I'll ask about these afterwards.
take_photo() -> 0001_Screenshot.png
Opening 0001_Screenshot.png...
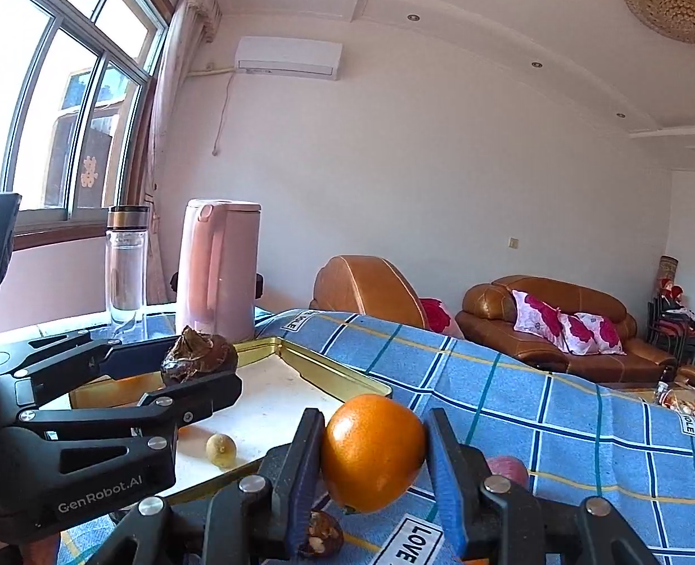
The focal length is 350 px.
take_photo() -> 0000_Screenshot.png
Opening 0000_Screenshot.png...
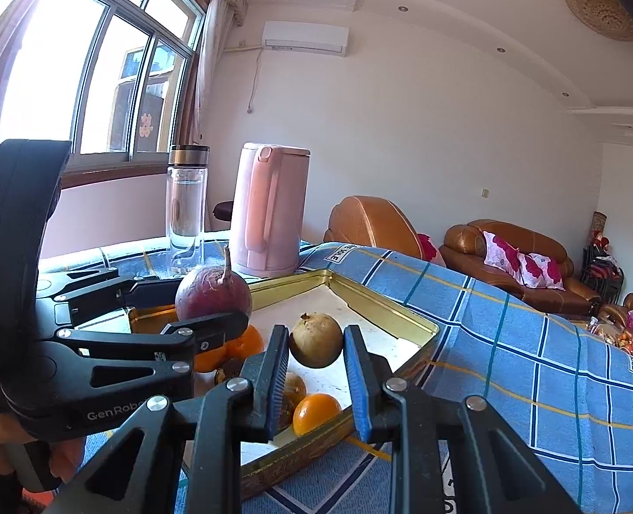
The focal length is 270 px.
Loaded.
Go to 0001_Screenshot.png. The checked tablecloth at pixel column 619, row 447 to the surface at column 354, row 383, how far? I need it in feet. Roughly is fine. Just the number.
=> 1
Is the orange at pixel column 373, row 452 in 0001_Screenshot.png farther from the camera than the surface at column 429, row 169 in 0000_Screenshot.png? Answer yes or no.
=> No.
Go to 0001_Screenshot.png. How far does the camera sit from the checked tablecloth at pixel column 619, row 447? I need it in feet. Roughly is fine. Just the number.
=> 1
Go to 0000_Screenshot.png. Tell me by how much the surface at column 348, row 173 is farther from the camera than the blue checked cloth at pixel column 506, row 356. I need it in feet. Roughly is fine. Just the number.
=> 7
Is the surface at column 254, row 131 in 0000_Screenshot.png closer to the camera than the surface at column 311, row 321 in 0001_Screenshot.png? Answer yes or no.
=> No.
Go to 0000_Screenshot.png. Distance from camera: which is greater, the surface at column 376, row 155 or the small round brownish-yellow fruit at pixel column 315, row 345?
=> surface at column 376, row 155
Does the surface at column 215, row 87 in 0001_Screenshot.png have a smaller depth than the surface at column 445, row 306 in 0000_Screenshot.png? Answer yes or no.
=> No.
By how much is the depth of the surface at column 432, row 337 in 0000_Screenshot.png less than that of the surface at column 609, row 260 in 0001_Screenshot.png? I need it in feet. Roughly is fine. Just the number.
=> 9
